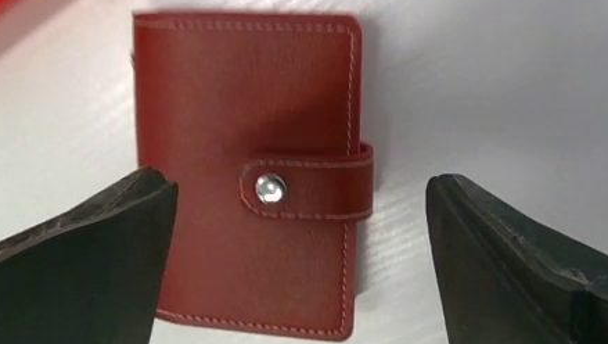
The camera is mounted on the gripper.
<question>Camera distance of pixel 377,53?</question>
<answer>18.8 cm.</answer>
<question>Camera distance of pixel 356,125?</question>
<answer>18.4 cm.</answer>
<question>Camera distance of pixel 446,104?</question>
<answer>18.8 cm.</answer>
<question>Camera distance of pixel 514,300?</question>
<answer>9.1 cm.</answer>
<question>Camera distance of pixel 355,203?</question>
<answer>18.7 cm.</answer>
